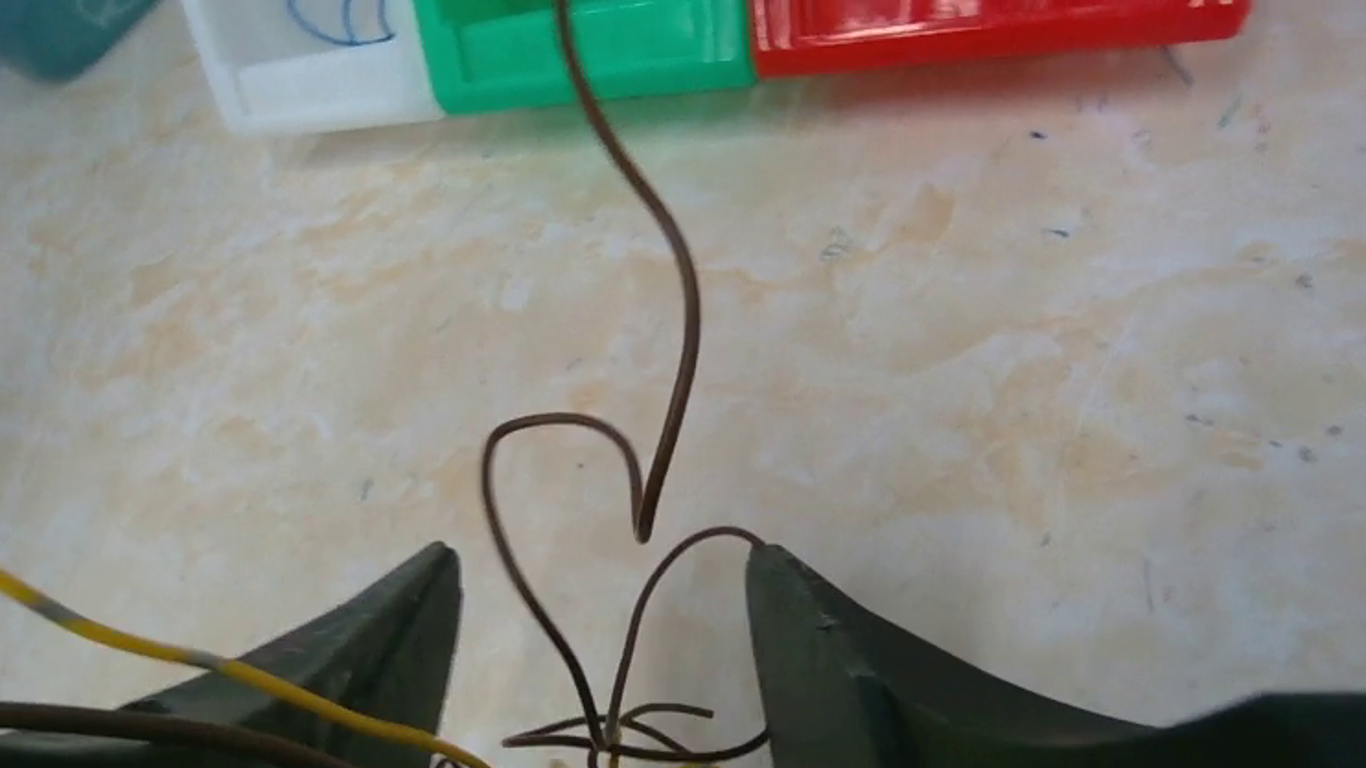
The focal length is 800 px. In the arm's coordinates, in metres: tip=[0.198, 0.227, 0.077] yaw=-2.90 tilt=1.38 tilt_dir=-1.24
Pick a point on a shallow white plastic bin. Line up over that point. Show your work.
Shallow white plastic bin: at (299, 83)
Going straight down, the gripper lands at: (718, 641)
Offset right in the image ≈ -0.147 m
Offset up in the image ≈ 0.228 m
Image right, in the arm's axes = (cos(yaw), sin(yaw)) = (cos(-2.90), sin(-2.90)) = (-0.971, -0.239)
Image up, in the arm's axes = (-sin(yaw), cos(yaw)) = (0.239, -0.971)
Move = offset right * image right + offset up * image up = -0.147 * (-0.971, -0.239) + 0.228 * (0.239, -0.971) = (0.197, -0.186) m
New position = tip + move = (0.198, 0.227) + (0.197, -0.186) = (0.395, 0.041) m
Length of the move = sqrt(0.197^2 + (-0.186)^2) = 0.271 m
Lined up to begin with (within 0.02 m)? 0.271 >= 0.02, so no
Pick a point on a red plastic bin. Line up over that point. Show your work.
Red plastic bin: at (814, 35)
Going straight down, the gripper lands at: (718, 641)
Offset right in the image ≈ 0.051 m
Offset up in the image ≈ 0.156 m
Image right, in the arm's axes = (cos(yaw), sin(yaw)) = (cos(-2.90), sin(-2.90)) = (-0.971, -0.239)
Image up, in the arm's axes = (-sin(yaw), cos(yaw)) = (0.239, -0.971)
Move = offset right * image right + offset up * image up = 0.051 * (-0.971, -0.239) + 0.156 * (0.239, -0.971) = (-0.012, -0.164) m
New position = tip + move = (0.198, 0.227) + (-0.012, -0.164) = (0.186, 0.063) m
Length of the move = sqrt((-0.012)^2 + (-0.164)^2) = 0.164 m
Lined up to begin with (within 0.02 m)? 0.164 >= 0.02, so no
